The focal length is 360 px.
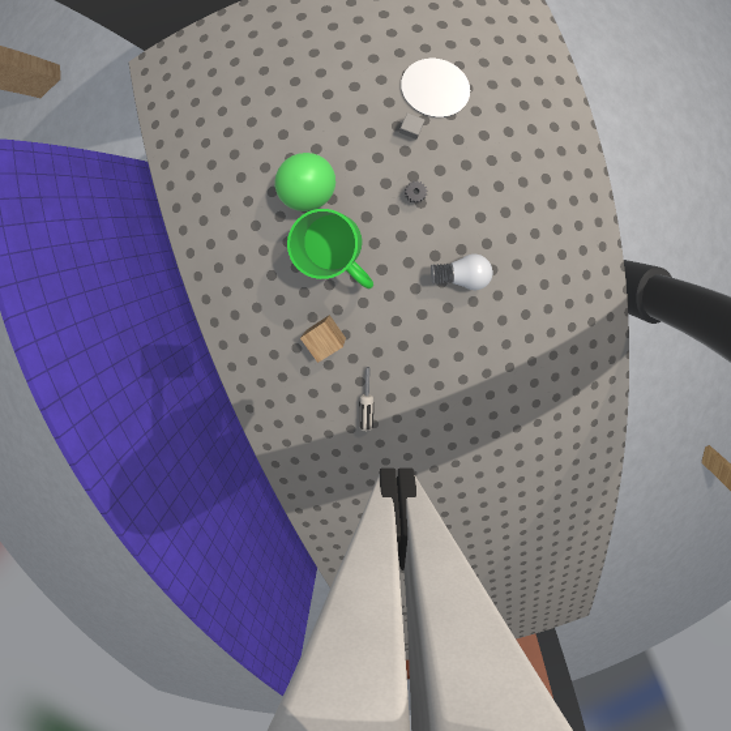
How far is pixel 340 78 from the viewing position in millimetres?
371

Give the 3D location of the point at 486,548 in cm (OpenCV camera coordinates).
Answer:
(24.0, 36.4, 63.4)

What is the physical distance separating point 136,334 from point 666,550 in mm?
2984

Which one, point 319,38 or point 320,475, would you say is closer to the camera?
point 319,38

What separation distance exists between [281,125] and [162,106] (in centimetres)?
20.0

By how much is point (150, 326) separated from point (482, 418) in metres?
0.737

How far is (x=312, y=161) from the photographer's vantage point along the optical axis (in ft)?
1.179

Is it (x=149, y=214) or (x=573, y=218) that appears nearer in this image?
(x=573, y=218)

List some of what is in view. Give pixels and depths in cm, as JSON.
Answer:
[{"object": "cube", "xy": [323, 338], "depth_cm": 45.7}, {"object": "mug", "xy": [326, 246], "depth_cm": 45.0}, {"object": "screwdriver", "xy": [366, 406], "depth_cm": 51.0}, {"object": "coaster", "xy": [435, 88], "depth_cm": 36.7}, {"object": "block", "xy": [411, 125], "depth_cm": 37.3}, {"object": "ball", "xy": [304, 182], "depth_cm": 36.1}]

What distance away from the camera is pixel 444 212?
16.97 inches

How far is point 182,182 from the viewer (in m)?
0.425

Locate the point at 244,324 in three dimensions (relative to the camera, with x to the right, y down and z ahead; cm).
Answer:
(-17.1, -5.8, 49.6)

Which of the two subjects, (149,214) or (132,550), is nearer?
(132,550)

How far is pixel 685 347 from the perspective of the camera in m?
1.163

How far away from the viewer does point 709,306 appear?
0.916 ft

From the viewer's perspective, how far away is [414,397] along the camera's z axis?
523 millimetres

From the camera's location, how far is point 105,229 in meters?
0.625

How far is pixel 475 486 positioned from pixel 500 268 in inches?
14.07
